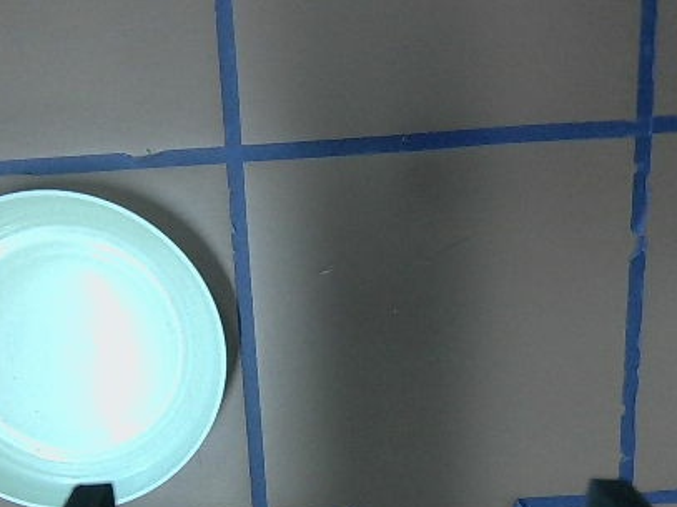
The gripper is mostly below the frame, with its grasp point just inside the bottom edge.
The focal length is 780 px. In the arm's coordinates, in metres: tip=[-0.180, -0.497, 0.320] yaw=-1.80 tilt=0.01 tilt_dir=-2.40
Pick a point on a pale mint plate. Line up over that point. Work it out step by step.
Pale mint plate: at (59, 334)
Spot straight below the gripper: (318, 266)
Gap right in the image ≈ -0.158 m
Gap up in the image ≈ -0.039 m
Image right, in the arm's axes = (cos(yaw), sin(yaw)) = (cos(-1.80), sin(-1.80)) = (-0.227, -0.974)
Image up, in the arm's axes = (-sin(yaw), cos(yaw)) = (0.974, -0.227)
Move = gap right * image right + gap up * image up = -0.158 * (-0.227, -0.974) + (-0.039) * (0.974, -0.227) = (-0.002, 0.163) m
New position = tip + move = (-0.180, -0.497) + (-0.002, 0.163) = (-0.182, -0.334) m
Length of the move = sqrt((-0.002)^2 + 0.163^2) = 0.163 m
Lined up to begin with (within 0.02 m)? 0.163 >= 0.02, so no
